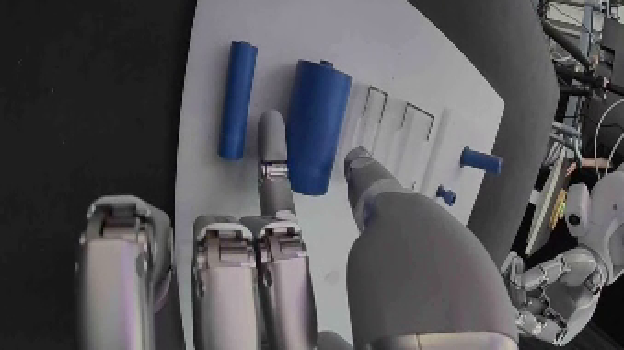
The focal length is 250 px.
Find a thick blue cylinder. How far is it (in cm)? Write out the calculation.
Position in the image: (319, 98)
Opposite edges: (287, 122), (340, 133)
Apparent size = √((340 − 287)² + (133 − 122)²) = 54 px
Actual size ≈ 2.9 cm
Distance = focal length × actual size / apparent size = 250 × 2.9 / 54 = 13.4 cm
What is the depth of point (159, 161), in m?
0.13
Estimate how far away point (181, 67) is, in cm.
11.8
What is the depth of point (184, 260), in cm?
14.7
